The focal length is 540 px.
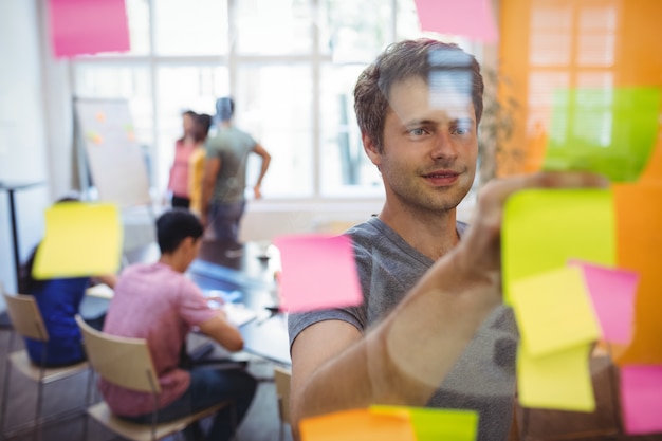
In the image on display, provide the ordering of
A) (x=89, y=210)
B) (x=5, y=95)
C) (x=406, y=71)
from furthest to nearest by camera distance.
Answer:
(x=5, y=95), (x=89, y=210), (x=406, y=71)

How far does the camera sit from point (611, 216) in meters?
0.33

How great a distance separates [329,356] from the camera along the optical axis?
1.59 ft

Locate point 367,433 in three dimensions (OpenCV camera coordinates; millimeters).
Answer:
(27, 159, 403)

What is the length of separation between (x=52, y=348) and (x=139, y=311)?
52 centimetres

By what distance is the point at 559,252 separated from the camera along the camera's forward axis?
327 mm

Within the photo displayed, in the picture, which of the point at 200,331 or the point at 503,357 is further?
the point at 200,331

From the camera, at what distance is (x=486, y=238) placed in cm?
32

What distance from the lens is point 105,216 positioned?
524 millimetres

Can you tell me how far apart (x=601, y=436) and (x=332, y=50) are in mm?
822

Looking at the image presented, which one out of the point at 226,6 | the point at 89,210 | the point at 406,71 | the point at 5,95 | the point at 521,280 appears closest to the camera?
the point at 521,280

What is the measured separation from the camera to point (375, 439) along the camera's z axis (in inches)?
15.7

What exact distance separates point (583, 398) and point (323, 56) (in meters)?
0.41

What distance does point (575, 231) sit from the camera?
0.33 metres

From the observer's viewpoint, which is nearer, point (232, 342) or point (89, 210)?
point (89, 210)

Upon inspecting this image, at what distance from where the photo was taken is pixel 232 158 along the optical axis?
1.07 metres

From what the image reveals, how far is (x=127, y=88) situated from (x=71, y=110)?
98 millimetres

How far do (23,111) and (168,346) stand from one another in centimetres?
76

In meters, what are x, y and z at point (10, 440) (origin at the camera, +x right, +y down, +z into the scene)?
(-1.23, 0.85, 2.07)

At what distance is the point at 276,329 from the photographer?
1612 millimetres

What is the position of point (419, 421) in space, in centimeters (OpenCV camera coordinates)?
(7, 15, 40)

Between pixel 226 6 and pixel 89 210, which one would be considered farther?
pixel 226 6

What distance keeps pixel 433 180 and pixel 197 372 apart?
58.2 inches
